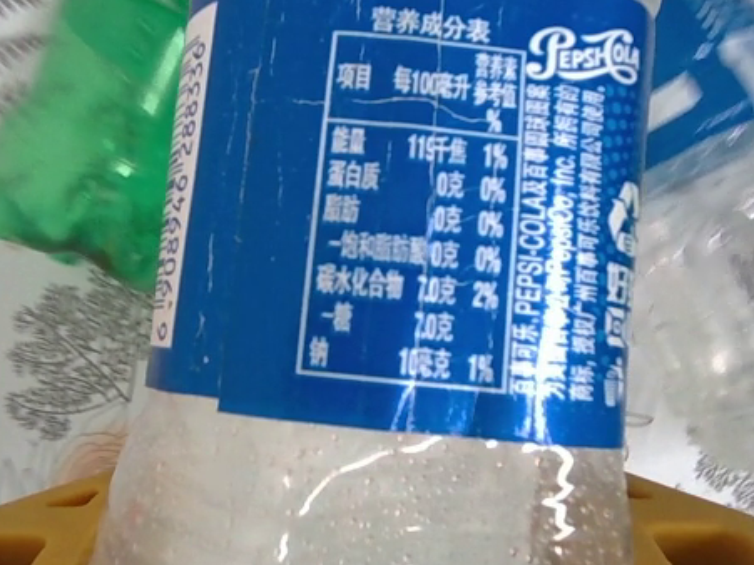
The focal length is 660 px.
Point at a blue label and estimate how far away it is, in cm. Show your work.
Location: (408, 144)
Opposite edges: (173, 169), (636, 215)
Span in pixels = √((636 − 173)² + (215 − 169)²) = 465 px
Actual span ≈ 4.3 cm
Depth = focal length × actual span / span in pixels = 660 × 4.3 / 465 = 6.1 cm
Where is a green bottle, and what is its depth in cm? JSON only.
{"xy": [74, 171], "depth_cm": 16.9}
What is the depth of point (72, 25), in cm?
17.3
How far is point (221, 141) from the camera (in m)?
0.059
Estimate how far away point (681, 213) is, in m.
0.204
